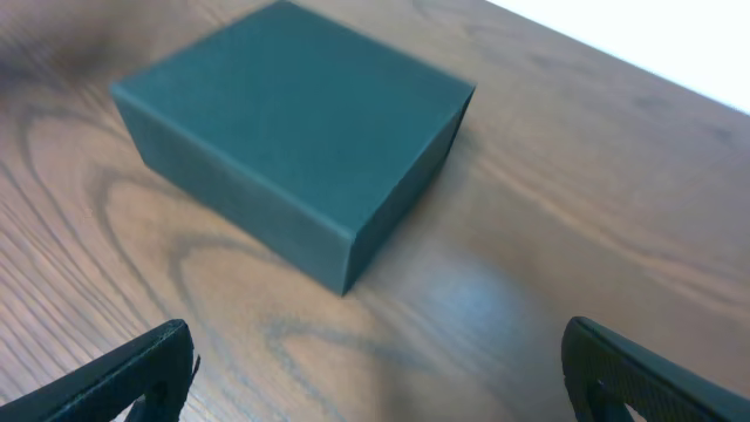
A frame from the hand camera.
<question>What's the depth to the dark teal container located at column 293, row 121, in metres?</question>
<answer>0.255 metres</answer>
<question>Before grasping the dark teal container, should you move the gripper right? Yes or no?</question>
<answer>no</answer>
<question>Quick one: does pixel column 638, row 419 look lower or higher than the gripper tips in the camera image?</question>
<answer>lower</answer>
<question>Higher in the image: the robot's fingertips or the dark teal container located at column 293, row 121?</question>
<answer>the dark teal container located at column 293, row 121</answer>
